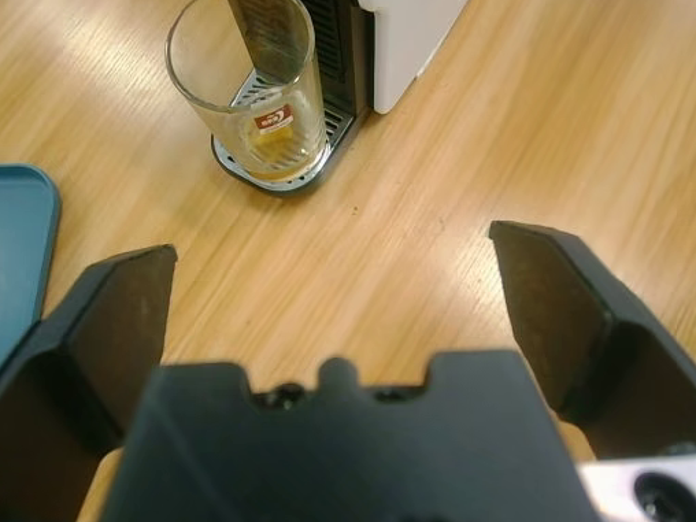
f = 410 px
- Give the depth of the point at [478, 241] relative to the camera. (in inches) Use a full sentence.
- From where the picture was taken, the point at [478, 241] is about 10.8 in away.
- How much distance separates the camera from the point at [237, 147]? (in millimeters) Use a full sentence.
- The camera is separated from the point at [237, 147] by 221 mm.
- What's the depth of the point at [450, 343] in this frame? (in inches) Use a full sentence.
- The point at [450, 343] is at a depth of 10.2 in.
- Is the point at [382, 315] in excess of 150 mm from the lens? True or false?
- True.
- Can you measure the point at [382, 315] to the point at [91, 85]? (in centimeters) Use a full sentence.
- The distance of the point at [382, 315] from the point at [91, 85] is about 29.5 cm.
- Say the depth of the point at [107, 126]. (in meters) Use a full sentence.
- The point at [107, 126] is at a depth of 0.313 m.
